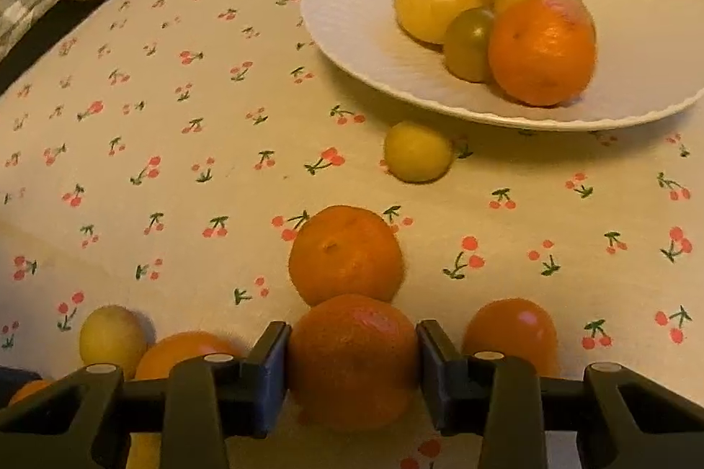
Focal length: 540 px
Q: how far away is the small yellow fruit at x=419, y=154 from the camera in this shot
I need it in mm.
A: Approximately 207 millimeters.
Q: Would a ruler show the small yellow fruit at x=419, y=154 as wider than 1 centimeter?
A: Yep
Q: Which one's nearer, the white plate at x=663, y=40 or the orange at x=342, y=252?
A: Going with the orange.
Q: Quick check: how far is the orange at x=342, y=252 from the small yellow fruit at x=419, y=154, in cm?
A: Best guess: 6 centimeters.
